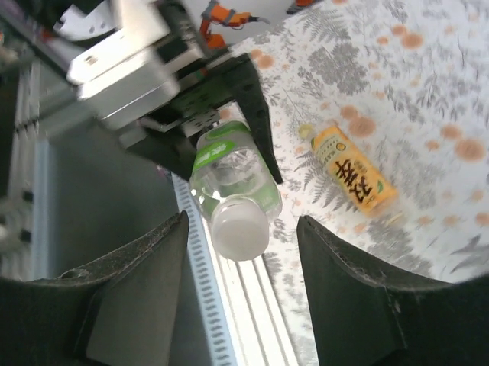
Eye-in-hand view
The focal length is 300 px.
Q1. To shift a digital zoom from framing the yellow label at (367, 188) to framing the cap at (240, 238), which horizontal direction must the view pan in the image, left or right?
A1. left

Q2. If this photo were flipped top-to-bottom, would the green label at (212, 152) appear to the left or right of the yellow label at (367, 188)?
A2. left

